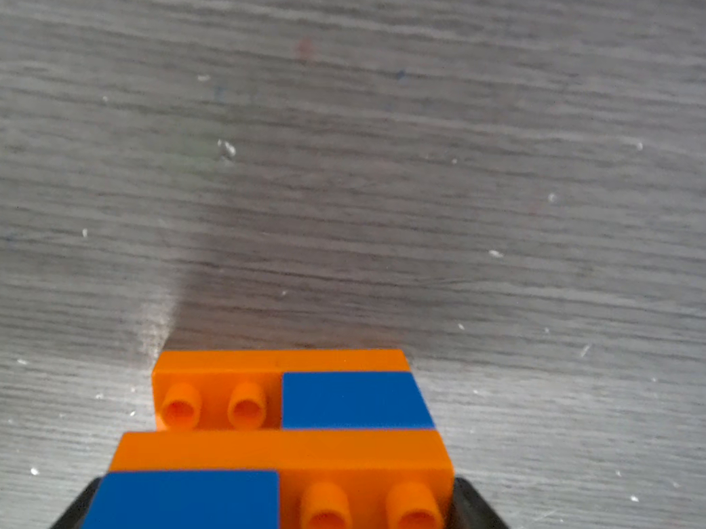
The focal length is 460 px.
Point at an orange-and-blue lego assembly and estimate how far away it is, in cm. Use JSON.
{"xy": [304, 523], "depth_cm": 7.4}
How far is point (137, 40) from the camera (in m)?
0.098
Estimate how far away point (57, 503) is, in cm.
13.4
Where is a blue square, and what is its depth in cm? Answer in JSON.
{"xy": [169, 523], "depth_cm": 6.8}
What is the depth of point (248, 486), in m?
0.074
